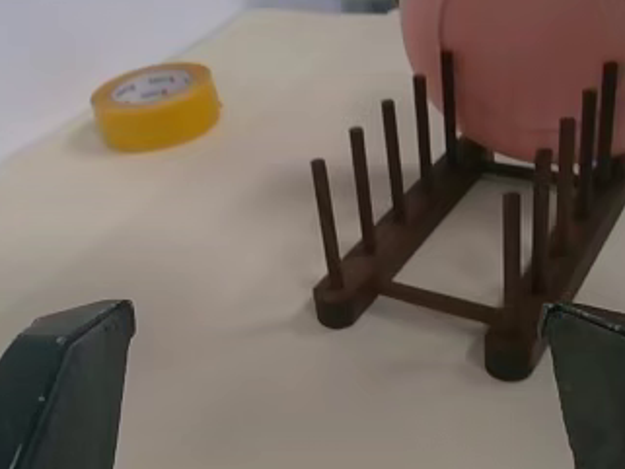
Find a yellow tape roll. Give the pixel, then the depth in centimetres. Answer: (x=154, y=108), 61 centimetres
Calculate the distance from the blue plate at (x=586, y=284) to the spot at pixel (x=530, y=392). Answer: I'd need a view that shows the blue plate, and this one doesn't.
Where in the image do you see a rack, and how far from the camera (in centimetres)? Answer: (x=474, y=228), 46 centimetres
